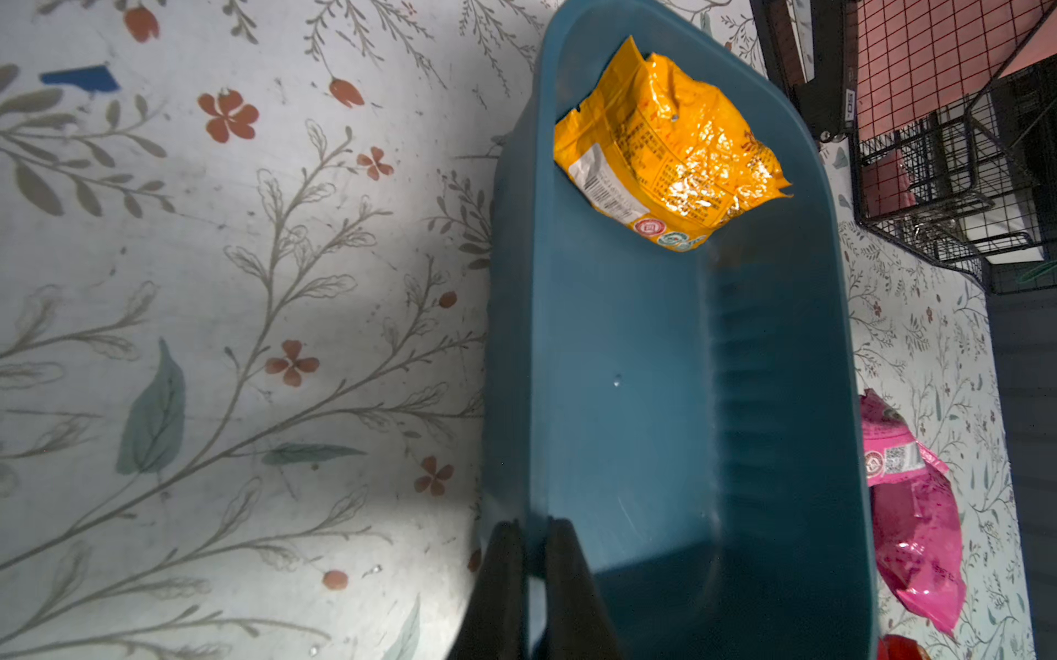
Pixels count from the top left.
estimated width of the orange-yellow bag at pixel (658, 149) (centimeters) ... 8.5
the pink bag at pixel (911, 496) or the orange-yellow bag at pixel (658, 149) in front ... orange-yellow bag
